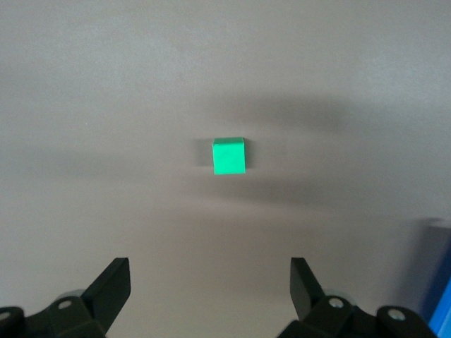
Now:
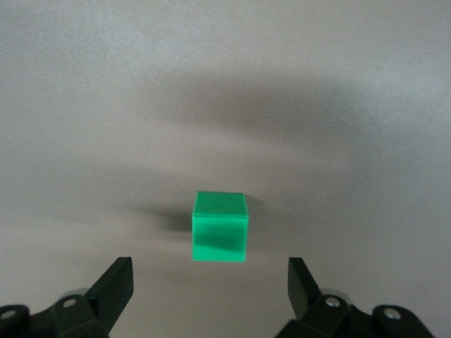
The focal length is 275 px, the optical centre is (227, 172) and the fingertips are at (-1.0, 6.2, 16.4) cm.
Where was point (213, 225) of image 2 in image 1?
[225, 150]
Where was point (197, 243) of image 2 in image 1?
[216, 162]
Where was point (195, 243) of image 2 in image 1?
[215, 162]
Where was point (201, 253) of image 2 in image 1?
[221, 170]
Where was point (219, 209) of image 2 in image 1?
[228, 142]
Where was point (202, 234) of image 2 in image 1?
[219, 156]
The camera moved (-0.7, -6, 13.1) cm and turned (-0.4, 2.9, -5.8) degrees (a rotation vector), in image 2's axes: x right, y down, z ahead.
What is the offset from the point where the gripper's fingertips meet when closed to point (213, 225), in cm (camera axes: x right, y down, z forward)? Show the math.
In image 1: (225, 150)
Lens distortion: small
With the camera's turn undone = (225, 150) rotated by (0.4, -2.9, 5.8) degrees = (213, 147)
Parallax in y = 147 - 225 = -78 px
Pixels from centre = 147 - 172 = -25 px
Depth = (focal length * move down - pixels from centre * move ahead) / parallax = (275 * (-6) - (-25) * 13.1) / (-78) = (-1650 - (-327.5)) / (-78) = -1322.5 / (-78) = 17.0 cm
Right of the camera = (x - centre x) * depth / focal length = (213 - 227) * 17.0 / 275 = -0.9 cm
Down from the camera = (y - centre y) * depth / focal length = (225 - 172) * 17.0 / 275 = 3.3 cm
Offset = (right, down, depth) - fingertips = (-0.9, 3.3, 17.0) - (-1.0, 6.2, 16.4) = (0.1, -2.9, 0.6) cm
Would the fingertips close on that exact spot? no
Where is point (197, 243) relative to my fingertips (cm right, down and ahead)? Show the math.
In image 1: (216, 162)
Lens distortion: small
With the camera's turn undone = (216, 162) rotated by (0.4, -2.9, 5.8) degrees = (203, 158)
Parallax in y = 158 - 243 = -85 px
Pixels from centre = 158 - 172 = -14 px
Depth = (focal length * move down - pixels from centre * move ahead) / parallax = (275 * (-6) - (-14) * 13.1) / (-85) = (-1650 - (-183.4)) / (-85) = -1466.6 / (-85) = 17.3 cm
Right of the camera = (x - centre x) * depth / focal length = (197 - 227) * 17.3 / 275 = -1.9 cm
Down from the camera = (y - centre y) * depth / focal length = (243 - 172) * 17.3 / 275 = 4.5 cm
Offset = (right, down, depth) - fingertips = (-1.9, 4.5, 17.3) - (-1.0, 6.2, 16.4) = (-0.9, -1.7, 0.9) cm
Would the fingertips close on that exact spot? maybe
